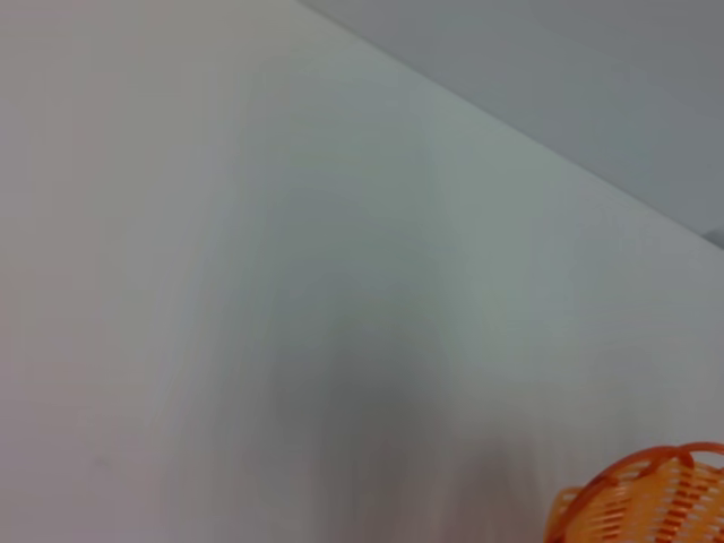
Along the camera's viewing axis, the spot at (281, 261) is 254 millimeters out.
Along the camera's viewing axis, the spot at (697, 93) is 378 millimeters out.
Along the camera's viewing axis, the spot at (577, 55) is 357 millimeters out.
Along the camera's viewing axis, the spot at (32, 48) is 227 millimeters out.
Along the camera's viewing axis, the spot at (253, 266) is 246 millimeters out.
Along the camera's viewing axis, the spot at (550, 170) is 410 millimeters out.
